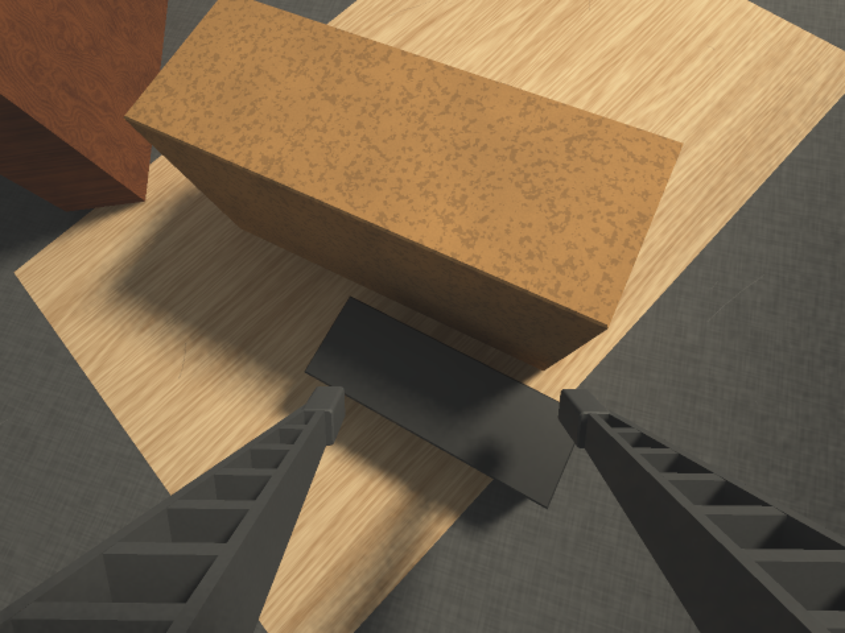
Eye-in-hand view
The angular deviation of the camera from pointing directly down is 17°.
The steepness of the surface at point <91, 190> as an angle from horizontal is 90°.
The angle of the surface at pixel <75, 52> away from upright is 0°.
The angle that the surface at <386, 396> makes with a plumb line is 90°.
